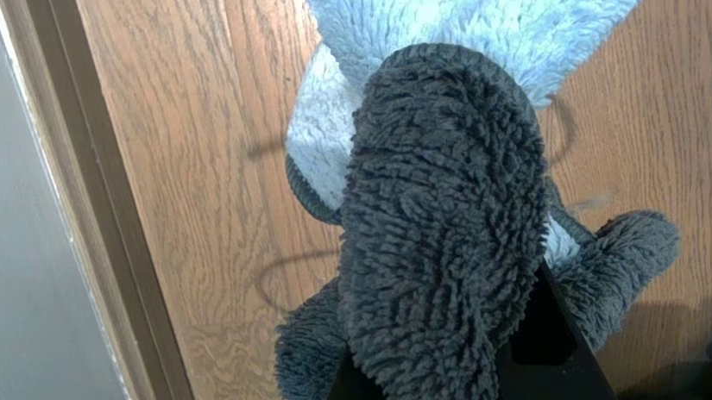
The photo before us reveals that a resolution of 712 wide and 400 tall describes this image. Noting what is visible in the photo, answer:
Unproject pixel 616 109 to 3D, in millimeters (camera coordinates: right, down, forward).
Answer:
(226, -78, 473)

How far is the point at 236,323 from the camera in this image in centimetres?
58.9

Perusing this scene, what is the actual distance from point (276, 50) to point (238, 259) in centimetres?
20.5

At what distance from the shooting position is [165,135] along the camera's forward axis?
1.718 feet

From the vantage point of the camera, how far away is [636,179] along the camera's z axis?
492mm

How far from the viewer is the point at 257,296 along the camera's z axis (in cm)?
57.6

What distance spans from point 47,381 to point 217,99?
26.5 centimetres

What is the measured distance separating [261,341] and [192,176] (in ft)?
0.617

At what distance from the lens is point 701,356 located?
548mm

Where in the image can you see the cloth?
(443, 247)

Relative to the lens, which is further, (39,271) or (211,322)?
(211,322)

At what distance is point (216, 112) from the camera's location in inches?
20.13

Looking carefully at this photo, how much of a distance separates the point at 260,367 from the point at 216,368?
0.049m

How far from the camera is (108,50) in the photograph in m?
0.501

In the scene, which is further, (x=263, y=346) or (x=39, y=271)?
(x=263, y=346)

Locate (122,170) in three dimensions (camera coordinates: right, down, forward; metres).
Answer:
(-0.212, -0.027, 0.532)

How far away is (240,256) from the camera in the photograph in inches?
22.07
